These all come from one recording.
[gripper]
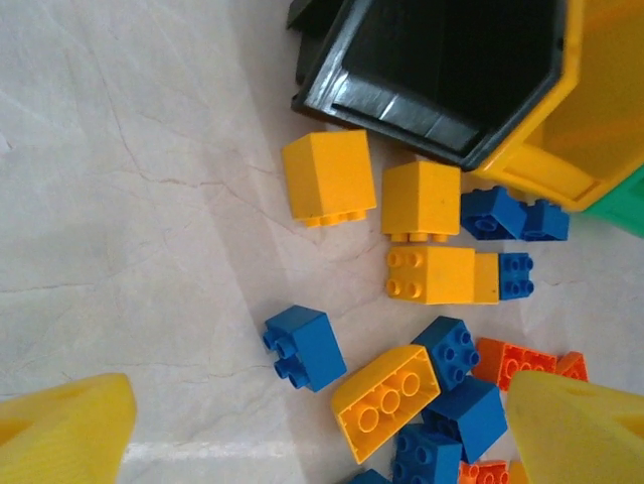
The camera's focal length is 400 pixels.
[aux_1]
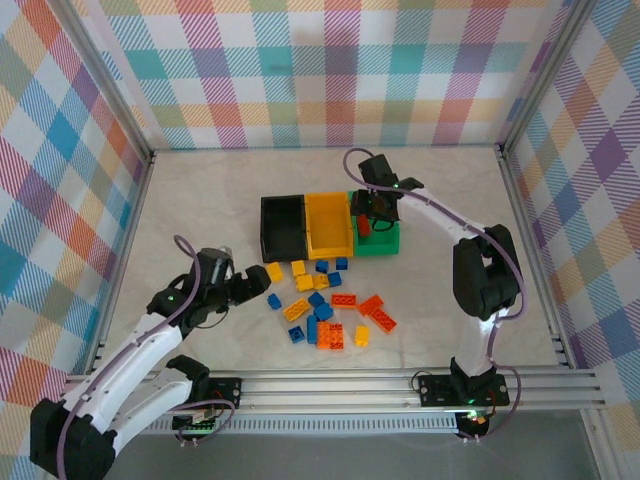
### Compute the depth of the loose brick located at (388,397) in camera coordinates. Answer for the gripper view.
21.6 centimetres

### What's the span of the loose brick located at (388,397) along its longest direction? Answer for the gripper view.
6.2 centimetres

